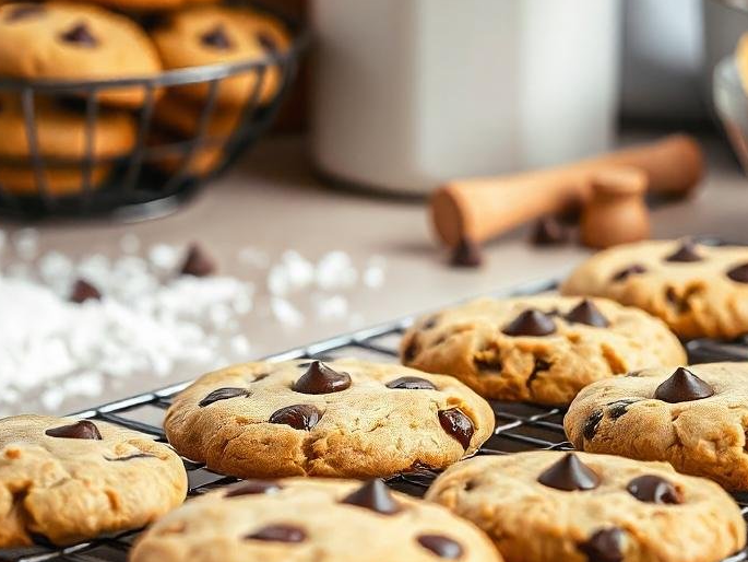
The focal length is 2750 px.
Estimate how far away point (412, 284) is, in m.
0.975
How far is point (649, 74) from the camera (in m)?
1.141
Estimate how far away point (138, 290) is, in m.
0.958
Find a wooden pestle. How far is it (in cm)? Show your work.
Position in the image: (556, 189)
Endpoints: (431, 218), (702, 154)
Span in pixels = sqrt((702 - 431)**2 + (218 - 154)**2) = 278 px
Real span ~ 10.3 cm
Depth = focal length * real span / span in pixels = 2750 * 10.3 / 278 = 101.9 cm
